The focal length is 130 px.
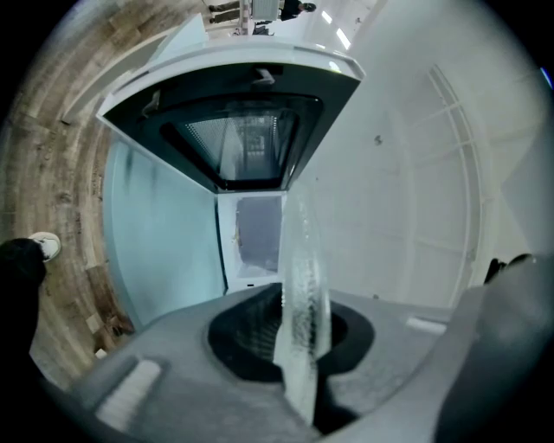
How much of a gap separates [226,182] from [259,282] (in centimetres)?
34.8

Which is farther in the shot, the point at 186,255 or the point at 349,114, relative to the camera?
the point at 349,114

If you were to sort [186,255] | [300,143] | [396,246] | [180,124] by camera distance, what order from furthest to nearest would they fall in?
[396,246]
[186,255]
[300,143]
[180,124]

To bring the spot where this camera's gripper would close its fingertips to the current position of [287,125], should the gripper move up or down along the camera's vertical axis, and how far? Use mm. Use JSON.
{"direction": "up", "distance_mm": 171}

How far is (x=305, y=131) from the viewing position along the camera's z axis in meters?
0.151

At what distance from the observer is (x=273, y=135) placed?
163mm

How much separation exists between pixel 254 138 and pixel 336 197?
4543 millimetres

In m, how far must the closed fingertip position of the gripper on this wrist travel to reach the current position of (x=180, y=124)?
0.216

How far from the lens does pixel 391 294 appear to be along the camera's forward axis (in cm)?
219.8

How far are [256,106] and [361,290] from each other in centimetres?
429.4

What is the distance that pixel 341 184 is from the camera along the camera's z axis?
389.6 centimetres

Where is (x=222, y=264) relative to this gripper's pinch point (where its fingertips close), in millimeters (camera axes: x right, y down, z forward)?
(-228, 112, 333)

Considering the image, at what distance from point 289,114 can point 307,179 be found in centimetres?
568.5

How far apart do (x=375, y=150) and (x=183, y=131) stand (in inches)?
141.60

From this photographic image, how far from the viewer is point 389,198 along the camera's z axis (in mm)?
2375

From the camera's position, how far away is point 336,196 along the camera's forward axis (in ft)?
13.966

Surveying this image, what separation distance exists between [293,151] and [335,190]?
4.497 meters

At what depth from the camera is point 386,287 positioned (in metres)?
2.364

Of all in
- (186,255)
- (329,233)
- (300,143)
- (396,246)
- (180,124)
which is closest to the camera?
(180,124)

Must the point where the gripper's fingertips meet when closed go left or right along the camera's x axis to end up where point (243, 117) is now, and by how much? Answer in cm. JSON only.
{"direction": "left", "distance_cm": 5.3}

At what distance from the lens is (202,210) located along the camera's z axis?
1.125ft

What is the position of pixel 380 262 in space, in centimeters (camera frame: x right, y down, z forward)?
(232.7, 103.0, 262.1)

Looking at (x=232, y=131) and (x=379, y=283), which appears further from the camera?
(x=379, y=283)

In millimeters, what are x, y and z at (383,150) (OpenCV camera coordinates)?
(2214, -1528, 2248)

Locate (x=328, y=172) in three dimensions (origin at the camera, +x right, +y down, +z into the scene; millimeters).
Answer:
(1582, -1634, 4262)

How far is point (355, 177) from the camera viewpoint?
10.755 feet

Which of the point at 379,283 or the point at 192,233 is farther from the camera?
the point at 379,283
